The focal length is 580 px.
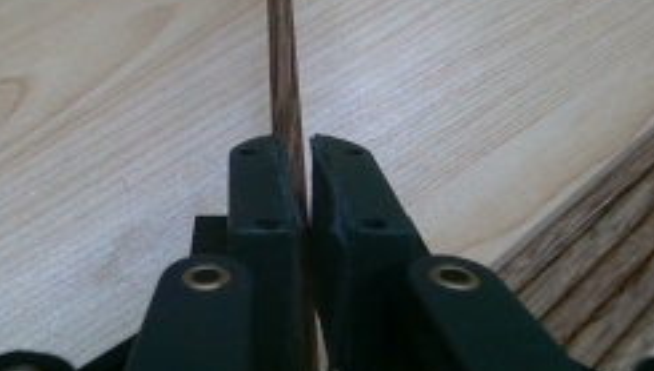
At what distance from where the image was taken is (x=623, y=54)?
0.188 m

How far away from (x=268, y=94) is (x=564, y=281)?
0.292ft

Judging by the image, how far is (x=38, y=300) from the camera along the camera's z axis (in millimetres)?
132

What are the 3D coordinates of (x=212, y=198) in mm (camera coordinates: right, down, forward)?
(-30, 4, 150)

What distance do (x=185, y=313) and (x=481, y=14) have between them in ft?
0.510

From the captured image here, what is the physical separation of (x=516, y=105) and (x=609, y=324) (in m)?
0.063

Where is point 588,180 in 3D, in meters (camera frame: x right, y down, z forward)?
(0.069, -0.002, 0.168)

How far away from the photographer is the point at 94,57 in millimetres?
163

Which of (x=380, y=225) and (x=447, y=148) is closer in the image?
(x=380, y=225)

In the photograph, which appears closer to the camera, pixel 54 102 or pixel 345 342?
pixel 345 342

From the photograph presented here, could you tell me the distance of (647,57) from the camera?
18.9 centimetres

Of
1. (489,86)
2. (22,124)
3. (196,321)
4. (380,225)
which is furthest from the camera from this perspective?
(489,86)

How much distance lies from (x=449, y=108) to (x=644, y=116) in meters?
0.056

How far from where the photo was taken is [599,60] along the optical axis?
187 millimetres

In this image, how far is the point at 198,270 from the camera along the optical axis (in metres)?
0.074

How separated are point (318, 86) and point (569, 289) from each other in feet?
0.270

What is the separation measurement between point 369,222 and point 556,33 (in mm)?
134

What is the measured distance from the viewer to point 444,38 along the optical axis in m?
0.183

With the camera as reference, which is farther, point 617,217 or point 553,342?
point 617,217

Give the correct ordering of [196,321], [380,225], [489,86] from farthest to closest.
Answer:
[489,86] → [380,225] → [196,321]

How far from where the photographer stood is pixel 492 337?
0.066 metres

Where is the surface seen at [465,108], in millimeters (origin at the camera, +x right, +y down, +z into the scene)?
(39, -22, 173)

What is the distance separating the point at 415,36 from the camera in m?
0.182
